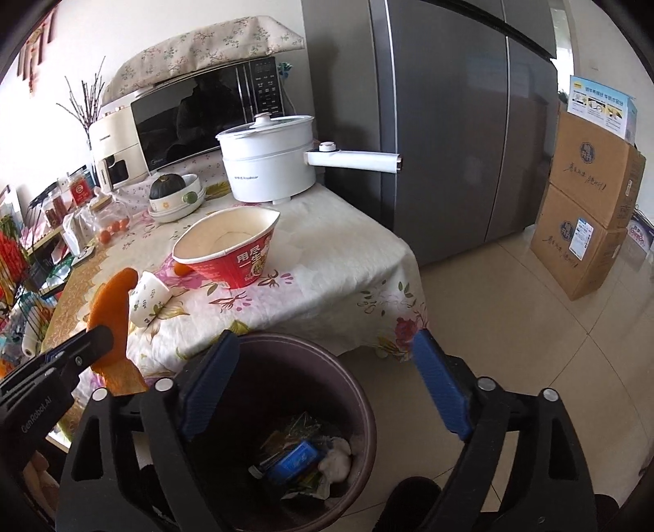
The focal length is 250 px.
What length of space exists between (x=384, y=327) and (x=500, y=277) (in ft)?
1.868

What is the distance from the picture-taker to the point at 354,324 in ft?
1.349

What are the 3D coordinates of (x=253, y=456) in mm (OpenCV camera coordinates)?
(-150, 388, 392)

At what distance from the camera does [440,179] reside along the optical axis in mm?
563

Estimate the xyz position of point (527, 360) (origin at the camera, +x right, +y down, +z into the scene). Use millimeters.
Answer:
(533, 248, 480)

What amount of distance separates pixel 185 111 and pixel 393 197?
0.628m

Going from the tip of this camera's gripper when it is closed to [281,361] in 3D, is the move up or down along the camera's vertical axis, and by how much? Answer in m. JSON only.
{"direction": "down", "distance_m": 0.097}

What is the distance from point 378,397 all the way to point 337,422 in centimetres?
13.6

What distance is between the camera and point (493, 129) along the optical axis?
51.5 cm

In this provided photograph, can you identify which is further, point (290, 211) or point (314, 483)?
point (290, 211)

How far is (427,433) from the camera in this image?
0.412 m

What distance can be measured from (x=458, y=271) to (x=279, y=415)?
2.237 ft

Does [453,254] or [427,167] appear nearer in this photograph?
[427,167]

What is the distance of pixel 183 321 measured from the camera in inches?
11.94

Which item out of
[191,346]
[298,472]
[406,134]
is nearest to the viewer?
[191,346]

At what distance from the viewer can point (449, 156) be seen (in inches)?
20.81

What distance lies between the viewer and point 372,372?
543 mm

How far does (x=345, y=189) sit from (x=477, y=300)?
565 millimetres

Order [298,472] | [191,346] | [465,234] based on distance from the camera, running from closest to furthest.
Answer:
[191,346]
[298,472]
[465,234]

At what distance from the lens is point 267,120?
507mm

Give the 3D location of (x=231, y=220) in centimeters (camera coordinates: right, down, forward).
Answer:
(-12.8, -6.2, 31.6)

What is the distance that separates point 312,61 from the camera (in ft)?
2.403

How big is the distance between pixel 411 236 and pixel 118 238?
847mm

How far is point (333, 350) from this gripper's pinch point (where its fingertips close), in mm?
333

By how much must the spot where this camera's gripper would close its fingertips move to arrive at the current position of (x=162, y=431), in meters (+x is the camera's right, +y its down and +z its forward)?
(-0.047, 0.010, -0.081)

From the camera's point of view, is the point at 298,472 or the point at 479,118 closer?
the point at 298,472

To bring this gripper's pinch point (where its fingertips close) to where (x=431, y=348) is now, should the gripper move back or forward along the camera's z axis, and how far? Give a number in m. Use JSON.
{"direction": "back", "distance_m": 0.041}
